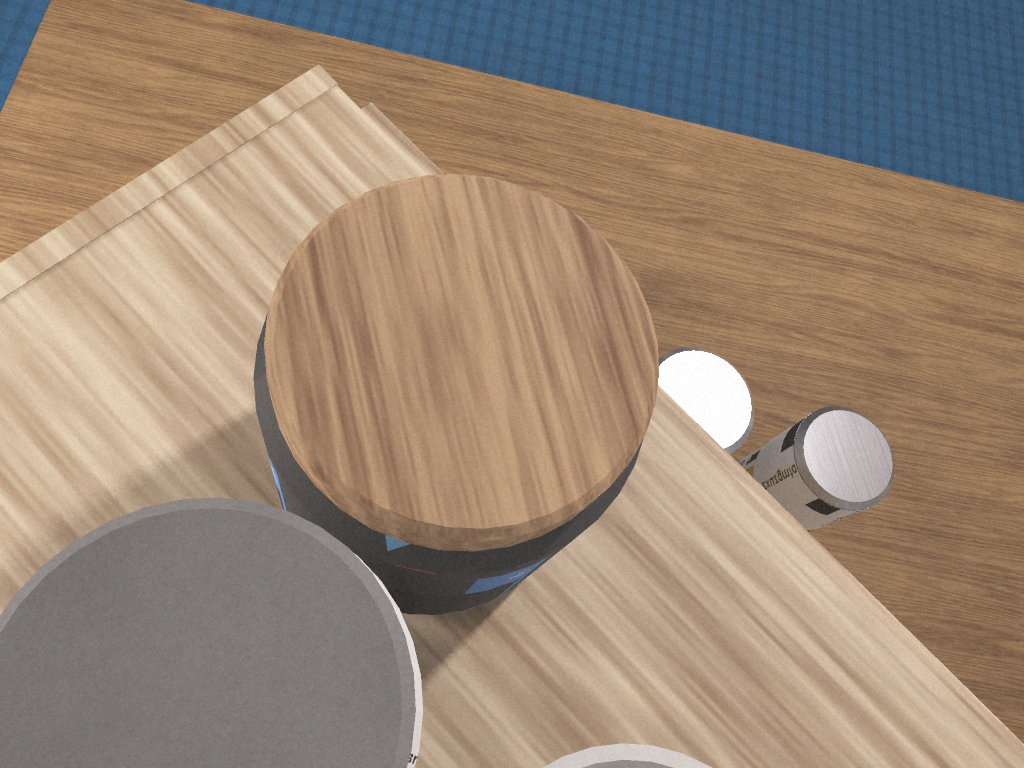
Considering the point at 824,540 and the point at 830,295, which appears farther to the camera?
the point at 830,295

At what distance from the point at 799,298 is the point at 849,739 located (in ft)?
1.664

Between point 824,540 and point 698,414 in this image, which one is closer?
point 698,414

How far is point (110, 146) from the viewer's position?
665 mm

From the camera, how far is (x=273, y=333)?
17.7cm

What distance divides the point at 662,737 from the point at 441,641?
70mm

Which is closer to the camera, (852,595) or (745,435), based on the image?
(852,595)

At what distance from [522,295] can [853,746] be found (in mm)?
180

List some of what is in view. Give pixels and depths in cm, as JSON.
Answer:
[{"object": "jar", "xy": [454, 383], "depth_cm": 18.0}]

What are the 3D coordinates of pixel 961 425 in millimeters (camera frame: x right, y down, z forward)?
(356, 33, 710)

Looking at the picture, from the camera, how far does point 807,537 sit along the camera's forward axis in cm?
30.2

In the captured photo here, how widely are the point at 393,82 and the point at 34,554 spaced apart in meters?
0.566

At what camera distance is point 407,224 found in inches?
7.50

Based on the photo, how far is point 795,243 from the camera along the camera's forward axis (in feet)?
2.442

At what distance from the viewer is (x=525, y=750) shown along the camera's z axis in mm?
251

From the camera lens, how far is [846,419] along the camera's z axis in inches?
21.77

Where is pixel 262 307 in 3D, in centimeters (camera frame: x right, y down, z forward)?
(-7.9, -2.4, 28.4)

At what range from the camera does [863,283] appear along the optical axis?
742 mm
